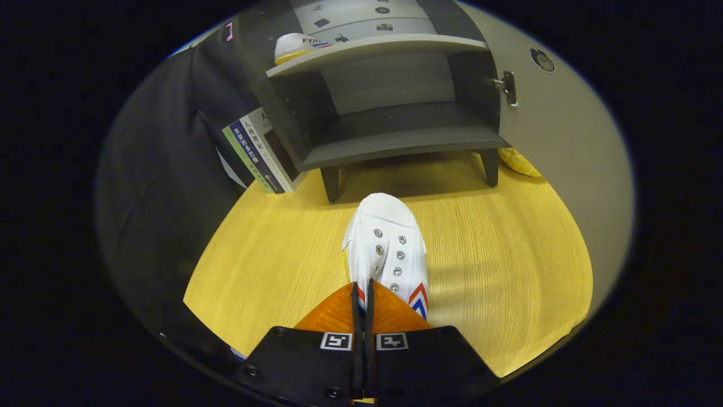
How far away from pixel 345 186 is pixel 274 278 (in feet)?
0.521

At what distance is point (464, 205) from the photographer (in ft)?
0.572

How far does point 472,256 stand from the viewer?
0.456 feet

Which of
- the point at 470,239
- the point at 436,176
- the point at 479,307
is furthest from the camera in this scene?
the point at 436,176

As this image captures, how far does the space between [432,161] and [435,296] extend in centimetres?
19.1

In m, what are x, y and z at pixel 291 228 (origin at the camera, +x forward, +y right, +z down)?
(0.217, -0.093, 0.025)

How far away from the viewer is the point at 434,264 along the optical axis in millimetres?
146

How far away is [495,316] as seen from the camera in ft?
0.321

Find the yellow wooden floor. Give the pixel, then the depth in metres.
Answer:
(497, 271), 0.122 metres

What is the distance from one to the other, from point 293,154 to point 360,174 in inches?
4.10

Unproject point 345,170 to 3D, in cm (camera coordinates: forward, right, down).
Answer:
(26.5, -3.0, -6.8)

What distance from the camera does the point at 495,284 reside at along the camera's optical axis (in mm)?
116

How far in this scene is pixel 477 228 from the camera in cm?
15.4

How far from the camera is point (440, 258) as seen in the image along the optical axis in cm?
14.8

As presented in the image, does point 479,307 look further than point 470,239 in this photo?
No

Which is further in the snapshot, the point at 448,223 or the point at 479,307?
the point at 448,223

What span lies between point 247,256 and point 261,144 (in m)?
0.171

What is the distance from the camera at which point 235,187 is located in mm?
434

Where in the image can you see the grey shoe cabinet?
[390,102]
